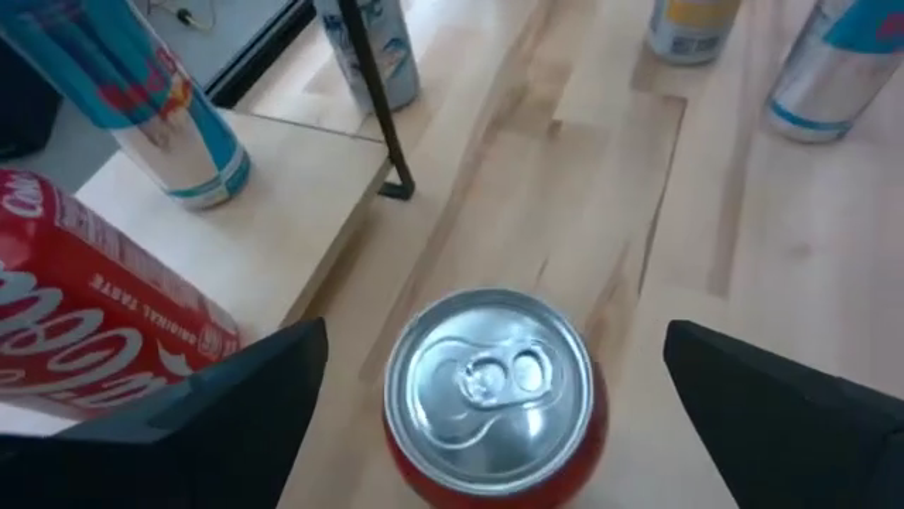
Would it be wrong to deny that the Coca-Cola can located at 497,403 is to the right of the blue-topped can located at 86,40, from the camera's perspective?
Yes.
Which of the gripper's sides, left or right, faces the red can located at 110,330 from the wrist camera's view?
Left.
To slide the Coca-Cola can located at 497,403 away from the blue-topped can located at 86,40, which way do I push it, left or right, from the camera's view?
Right.
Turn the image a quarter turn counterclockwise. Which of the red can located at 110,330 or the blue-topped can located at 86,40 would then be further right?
The red can.
